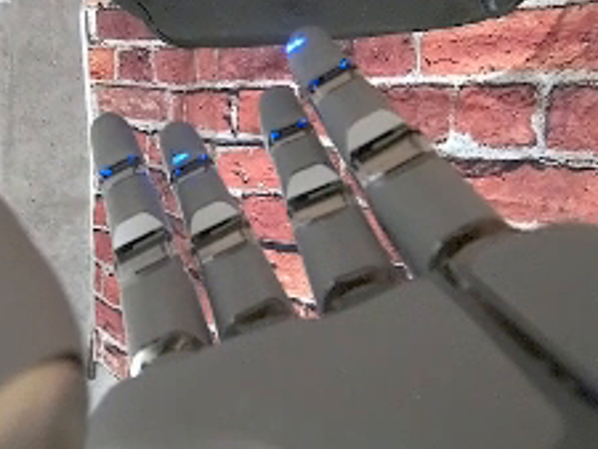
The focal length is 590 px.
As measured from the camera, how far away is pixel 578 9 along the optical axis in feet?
1.975

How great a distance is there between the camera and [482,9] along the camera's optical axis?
35.1 cm

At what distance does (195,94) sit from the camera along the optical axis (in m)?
0.900

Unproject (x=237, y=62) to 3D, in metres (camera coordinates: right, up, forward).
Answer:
(-0.088, 0.207, 0.806)

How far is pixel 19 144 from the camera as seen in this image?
3.391 ft

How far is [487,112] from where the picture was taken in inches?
26.13

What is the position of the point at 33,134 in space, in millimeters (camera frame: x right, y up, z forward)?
(-509, 158, 1048)

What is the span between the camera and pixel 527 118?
64.2 centimetres

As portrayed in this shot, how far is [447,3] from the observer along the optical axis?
0.369 metres

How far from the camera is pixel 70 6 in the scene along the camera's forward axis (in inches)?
40.82

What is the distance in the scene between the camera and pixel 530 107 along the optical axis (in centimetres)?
63.8
